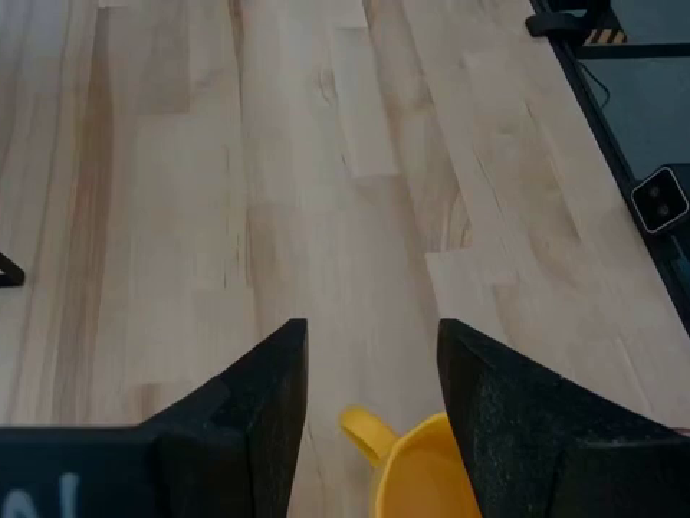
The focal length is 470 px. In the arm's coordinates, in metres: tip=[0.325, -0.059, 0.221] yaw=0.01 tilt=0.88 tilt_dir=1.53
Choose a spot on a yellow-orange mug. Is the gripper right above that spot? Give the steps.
Yellow-orange mug: at (423, 489)
Going straight down, the gripper lands at: (336, 467)
Gap right in the picture ≈ 0.056 m
Gap up in the picture ≈ -0.014 m
Picture right, in the arm's axes = (cos(yaw), sin(yaw)) = (cos(0.01), sin(0.01)) = (1.000, 0.010)
Picture up, in the arm's axes = (-sin(yaw), cos(yaw)) = (-0.010, 1.000)
Move = gap right × picture right + gap up × picture up = 0.056 × (1.000, 0.010) + (-0.014) × (-0.010, 1.000) = (0.056, -0.013) m
Target = tip + move = (0.325, -0.059) + (0.056, -0.013) = (0.381, -0.072) m
Length of the move = √(0.056² + (-0.013)²) = 0.057 m
Lined up (within 0.02 m)? 0.057 ≥ 0.02, so no
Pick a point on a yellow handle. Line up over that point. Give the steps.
Yellow handle: at (368, 432)
Going straight down, the gripper lands at: (336, 467)
Gap right in the picture ≈ 0.013 m
Gap up in the picture ≈ 0.008 m
Picture right, in the arm's axes = (cos(yaw), sin(yaw)) = (cos(0.01), sin(0.01)) = (1.000, 0.010)
Picture up, in the arm's axes = (-sin(yaw), cos(yaw)) = (-0.010, 1.000)
Move = gap right × picture right + gap up × picture up = 0.013 × (1.000, 0.010) + 0.008 × (-0.010, 1.000) = (0.013, 0.008) m
Target = tip + move = (0.325, -0.059) + (0.013, 0.008) = (0.338, -0.051) m
Length of the move = √(0.013² + 0.008²) = 0.015 m
Lined up before the move (within 0.02 m)? 0.015 < 0.02, so yes
